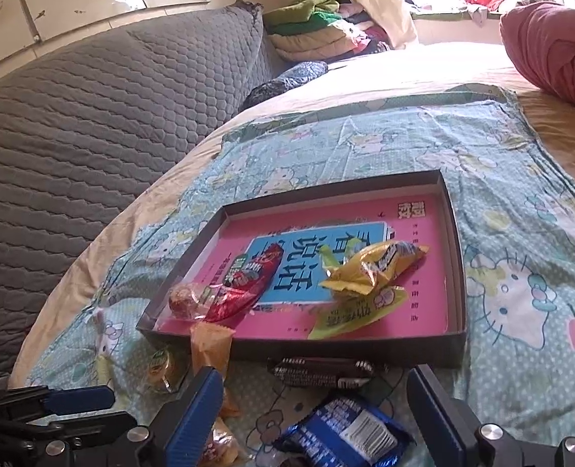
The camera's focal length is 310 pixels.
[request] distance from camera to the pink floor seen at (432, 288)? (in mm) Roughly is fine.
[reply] Approximately 226 mm.
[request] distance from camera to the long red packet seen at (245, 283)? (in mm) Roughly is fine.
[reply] Approximately 293 mm.
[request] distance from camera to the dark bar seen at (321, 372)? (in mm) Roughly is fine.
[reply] Approximately 180 mm.
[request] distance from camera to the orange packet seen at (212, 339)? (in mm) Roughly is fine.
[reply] Approximately 215 mm.
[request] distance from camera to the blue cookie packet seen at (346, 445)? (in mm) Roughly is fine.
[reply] Approximately 140 mm.
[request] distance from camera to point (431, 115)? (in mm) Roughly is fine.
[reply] Approximately 532 mm.
